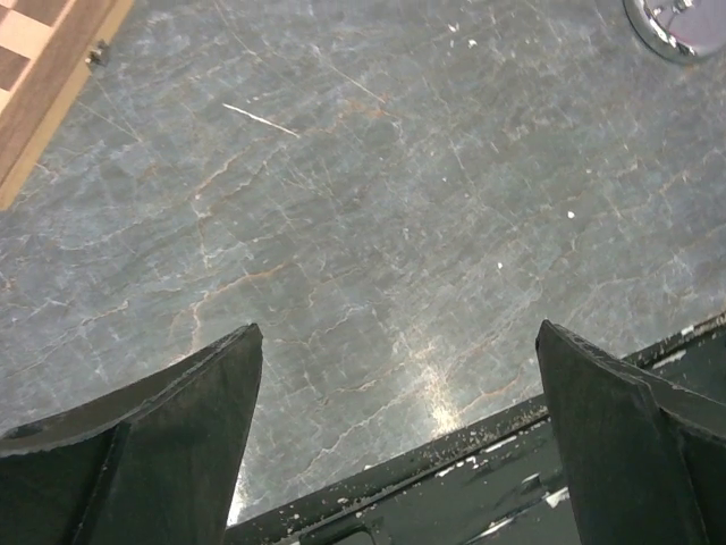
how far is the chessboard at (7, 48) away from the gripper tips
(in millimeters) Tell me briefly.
The gap between the jaw tips and the chessboard at (7, 48) is about 414mm.
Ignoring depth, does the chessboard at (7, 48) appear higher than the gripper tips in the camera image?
Yes.
